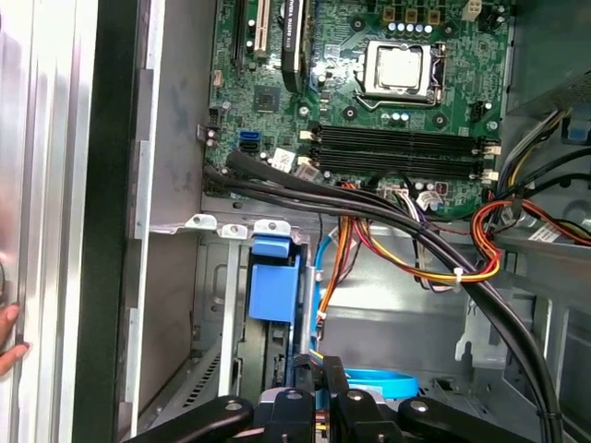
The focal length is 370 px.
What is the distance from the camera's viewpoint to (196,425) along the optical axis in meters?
0.092

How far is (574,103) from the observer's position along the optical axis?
0.274 metres

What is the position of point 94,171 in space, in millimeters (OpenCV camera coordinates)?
(-88, -24, 158)

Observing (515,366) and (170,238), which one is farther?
(515,366)

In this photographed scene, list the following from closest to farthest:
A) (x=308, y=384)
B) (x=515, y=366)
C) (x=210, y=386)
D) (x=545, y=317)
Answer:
(x=308, y=384) < (x=545, y=317) < (x=210, y=386) < (x=515, y=366)

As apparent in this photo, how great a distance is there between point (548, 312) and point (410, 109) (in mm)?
183

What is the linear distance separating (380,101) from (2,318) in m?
0.394

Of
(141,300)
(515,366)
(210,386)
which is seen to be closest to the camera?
(141,300)

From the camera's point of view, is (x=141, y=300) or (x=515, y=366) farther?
(x=515, y=366)

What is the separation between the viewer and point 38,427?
34.4 centimetres

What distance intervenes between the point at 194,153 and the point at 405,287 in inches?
8.47

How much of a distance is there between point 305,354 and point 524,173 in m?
0.251

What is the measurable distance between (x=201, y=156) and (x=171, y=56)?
0.094m

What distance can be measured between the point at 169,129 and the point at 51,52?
0.662ft

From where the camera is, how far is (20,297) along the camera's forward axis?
345mm

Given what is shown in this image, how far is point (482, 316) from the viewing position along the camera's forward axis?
26.7 cm

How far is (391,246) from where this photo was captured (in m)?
0.329

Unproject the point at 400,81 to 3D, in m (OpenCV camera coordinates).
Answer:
(0.086, -0.119, 0.300)

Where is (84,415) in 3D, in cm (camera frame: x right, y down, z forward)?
(-9.4, 8.5, 16.1)

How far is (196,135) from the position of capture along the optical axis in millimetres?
290

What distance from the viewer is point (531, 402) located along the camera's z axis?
234 mm

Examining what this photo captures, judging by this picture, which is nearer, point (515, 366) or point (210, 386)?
point (210, 386)

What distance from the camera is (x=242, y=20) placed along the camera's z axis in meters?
0.301
